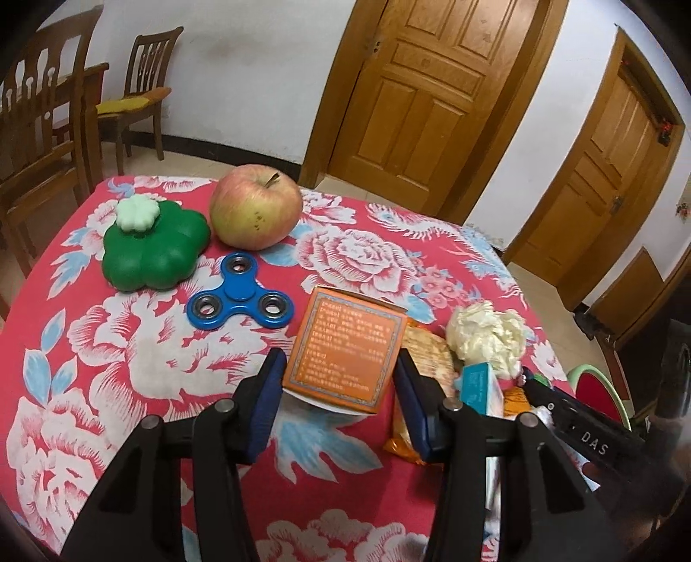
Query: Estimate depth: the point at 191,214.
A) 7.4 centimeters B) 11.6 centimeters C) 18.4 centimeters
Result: C
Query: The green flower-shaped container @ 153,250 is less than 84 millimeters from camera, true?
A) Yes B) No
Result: B
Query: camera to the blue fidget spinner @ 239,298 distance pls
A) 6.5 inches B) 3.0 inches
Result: A
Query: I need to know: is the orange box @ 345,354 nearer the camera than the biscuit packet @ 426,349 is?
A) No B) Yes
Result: B
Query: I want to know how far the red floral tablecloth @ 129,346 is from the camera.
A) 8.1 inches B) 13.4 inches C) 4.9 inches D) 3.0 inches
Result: C
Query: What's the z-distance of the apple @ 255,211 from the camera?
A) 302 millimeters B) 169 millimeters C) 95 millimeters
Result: B
